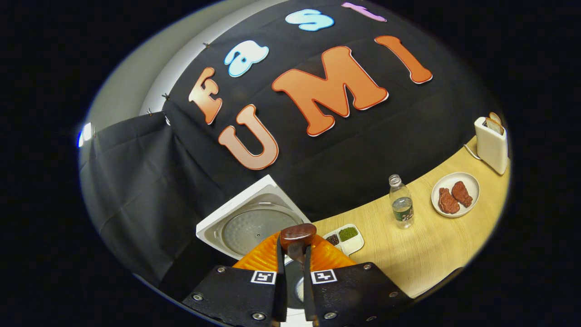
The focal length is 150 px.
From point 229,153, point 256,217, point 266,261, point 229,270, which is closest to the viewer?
point 229,270

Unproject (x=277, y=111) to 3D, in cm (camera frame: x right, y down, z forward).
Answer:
(-6.0, -25.4, 54.7)

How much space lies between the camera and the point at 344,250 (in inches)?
15.11

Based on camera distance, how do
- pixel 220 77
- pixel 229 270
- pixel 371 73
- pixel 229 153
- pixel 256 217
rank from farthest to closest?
pixel 229 153 → pixel 220 77 → pixel 371 73 → pixel 256 217 → pixel 229 270

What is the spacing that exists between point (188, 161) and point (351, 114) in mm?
941

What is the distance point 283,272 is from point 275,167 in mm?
613

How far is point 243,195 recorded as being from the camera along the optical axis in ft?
0.819

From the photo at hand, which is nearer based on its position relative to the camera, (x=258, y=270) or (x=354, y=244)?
(x=258, y=270)

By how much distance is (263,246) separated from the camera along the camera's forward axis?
0.111 metres

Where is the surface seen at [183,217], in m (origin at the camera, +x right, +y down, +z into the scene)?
(-0.558, 0.293, 0.546)

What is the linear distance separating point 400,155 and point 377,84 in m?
0.340

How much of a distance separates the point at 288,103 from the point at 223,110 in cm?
33.9

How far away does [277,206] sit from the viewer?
0.869ft

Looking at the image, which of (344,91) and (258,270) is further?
(344,91)

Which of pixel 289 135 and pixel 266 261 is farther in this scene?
pixel 289 135

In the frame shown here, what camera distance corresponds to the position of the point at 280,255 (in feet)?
0.312

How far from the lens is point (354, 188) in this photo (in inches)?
24.53

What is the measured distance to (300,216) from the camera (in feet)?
0.954

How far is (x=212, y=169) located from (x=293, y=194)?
0.526 m

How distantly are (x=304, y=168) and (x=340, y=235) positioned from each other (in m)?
0.356

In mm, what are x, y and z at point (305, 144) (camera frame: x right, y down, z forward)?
(53, -106, 587)

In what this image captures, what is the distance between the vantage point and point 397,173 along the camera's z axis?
1.750ft

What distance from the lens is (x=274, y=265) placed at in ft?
0.267
